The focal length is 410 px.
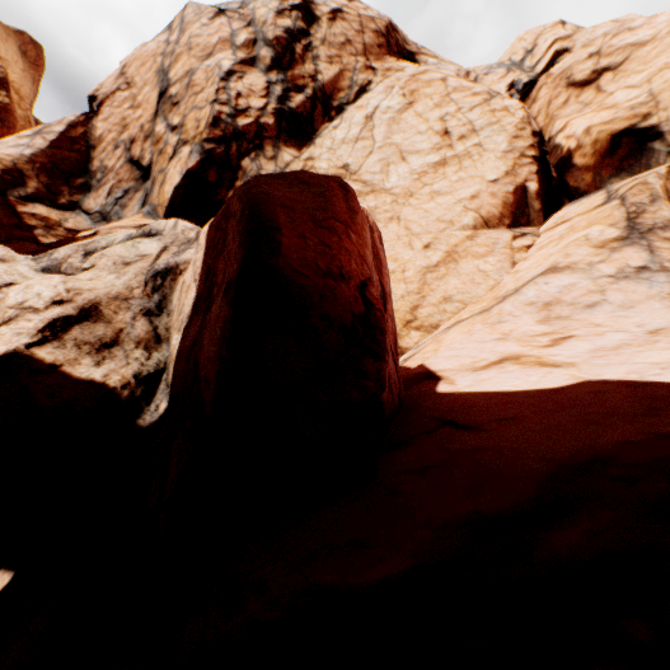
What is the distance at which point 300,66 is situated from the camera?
2008cm

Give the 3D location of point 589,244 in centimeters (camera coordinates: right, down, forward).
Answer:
(607, -215, 1000)

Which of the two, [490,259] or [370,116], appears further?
[370,116]

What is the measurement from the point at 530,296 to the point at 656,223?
4008mm

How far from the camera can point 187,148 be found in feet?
57.6

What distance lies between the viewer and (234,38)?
2013cm

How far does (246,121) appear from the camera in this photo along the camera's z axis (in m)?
17.7

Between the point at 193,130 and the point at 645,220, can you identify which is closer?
the point at 645,220

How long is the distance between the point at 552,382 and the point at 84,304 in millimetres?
6650

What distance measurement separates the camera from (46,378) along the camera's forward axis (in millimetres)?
5031

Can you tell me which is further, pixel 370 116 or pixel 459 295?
pixel 370 116

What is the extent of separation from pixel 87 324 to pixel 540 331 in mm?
7626

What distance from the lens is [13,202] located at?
18125mm

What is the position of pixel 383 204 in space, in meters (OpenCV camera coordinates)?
(1.85, -5.02, 15.84)

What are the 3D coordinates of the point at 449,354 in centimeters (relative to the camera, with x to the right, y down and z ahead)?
(205, 35, 737)

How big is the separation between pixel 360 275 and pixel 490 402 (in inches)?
92.2

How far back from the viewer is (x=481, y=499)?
330cm

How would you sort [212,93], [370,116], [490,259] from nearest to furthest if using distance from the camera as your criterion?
[490,259] < [212,93] < [370,116]

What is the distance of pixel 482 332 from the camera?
27.0 feet

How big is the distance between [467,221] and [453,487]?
11.7 metres

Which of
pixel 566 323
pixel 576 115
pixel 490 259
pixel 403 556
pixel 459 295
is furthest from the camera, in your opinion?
pixel 576 115

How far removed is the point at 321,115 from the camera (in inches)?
777

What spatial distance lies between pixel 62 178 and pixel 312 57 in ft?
46.2
